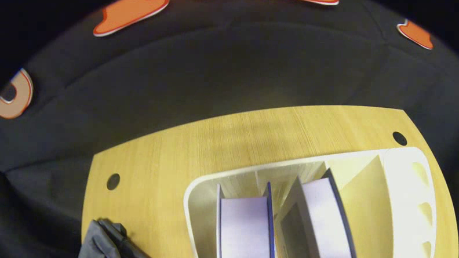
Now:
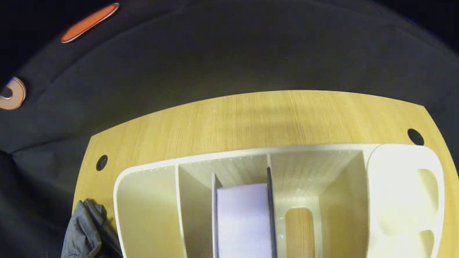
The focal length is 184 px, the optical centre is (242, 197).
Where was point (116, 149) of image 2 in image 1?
[129, 167]
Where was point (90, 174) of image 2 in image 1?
[100, 193]
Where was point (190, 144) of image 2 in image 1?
[214, 159]
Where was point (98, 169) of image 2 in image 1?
[110, 187]
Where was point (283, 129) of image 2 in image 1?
[296, 142]
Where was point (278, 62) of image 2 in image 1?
[292, 84]
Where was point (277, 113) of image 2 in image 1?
[288, 128]
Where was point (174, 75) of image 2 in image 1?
[197, 92]
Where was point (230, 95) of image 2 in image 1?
[243, 112]
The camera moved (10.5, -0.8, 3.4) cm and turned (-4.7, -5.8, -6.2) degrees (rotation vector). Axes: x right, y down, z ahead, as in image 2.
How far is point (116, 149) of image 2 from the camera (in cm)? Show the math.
Match in image 1: (129, 167)
Lens distortion: too large to triangulate
Depth ≈ 43.2 cm
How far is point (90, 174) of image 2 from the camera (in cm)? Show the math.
Match in image 1: (100, 193)
Lens distortion: too large to triangulate
Depth ≈ 44.0 cm
